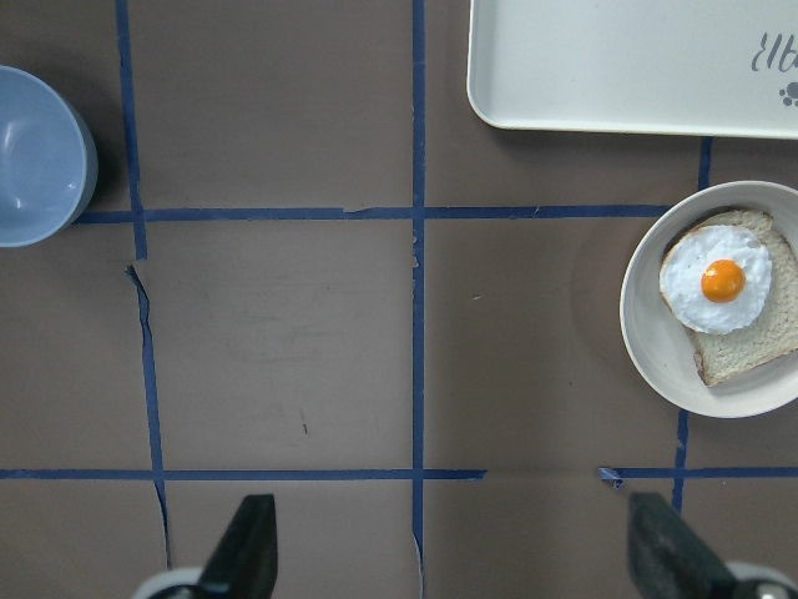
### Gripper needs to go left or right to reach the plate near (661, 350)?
Right.

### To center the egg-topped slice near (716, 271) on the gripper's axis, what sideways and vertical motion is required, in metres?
0.242 meters to the right, 0.049 meters up.

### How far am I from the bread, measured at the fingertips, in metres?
0.425 meters.

